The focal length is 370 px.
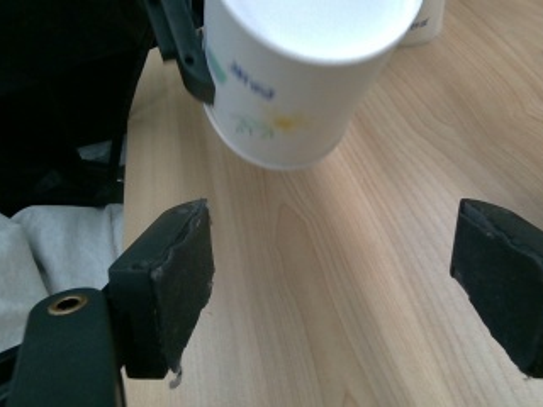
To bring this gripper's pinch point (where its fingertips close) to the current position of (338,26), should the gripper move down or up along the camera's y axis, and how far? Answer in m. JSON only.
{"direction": "up", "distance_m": 0.050}

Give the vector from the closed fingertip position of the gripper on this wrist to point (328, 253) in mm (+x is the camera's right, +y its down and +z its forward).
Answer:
(17, 24, 114)

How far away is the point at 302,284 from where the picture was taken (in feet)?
0.721

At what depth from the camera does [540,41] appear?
0.878 feet

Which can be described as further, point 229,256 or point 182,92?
point 182,92

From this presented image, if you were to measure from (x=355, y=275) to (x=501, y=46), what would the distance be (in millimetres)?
226

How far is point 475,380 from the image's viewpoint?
161mm

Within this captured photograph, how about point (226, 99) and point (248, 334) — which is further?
point (248, 334)

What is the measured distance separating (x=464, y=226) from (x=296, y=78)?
5.7 cm

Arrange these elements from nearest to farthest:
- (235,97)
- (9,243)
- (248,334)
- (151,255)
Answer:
(151,255) < (235,97) < (248,334) < (9,243)

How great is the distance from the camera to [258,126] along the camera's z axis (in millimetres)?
125

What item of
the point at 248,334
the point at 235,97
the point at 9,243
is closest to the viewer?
the point at 235,97

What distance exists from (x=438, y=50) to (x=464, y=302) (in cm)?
22.2

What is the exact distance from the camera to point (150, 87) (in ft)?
1.385

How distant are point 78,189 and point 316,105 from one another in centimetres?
36.1

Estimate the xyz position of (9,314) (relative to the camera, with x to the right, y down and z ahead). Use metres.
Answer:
(-0.160, 0.068, 0.239)

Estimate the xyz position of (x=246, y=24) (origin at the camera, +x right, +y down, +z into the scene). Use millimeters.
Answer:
(-6, -43, 89)

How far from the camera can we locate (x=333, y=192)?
0.251 metres

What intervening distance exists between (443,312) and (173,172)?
0.236 metres

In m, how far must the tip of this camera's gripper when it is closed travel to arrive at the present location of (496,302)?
0.049

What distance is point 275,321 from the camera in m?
0.212

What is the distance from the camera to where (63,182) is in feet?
1.299

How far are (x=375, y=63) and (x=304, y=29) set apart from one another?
21 mm

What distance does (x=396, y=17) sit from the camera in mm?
91

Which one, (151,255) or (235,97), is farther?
(235,97)

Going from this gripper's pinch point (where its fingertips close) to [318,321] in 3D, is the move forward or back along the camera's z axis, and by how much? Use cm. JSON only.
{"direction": "forward", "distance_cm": 9.2}

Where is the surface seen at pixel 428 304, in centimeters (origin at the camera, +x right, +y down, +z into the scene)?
(8.3, 5.3, 18.7)
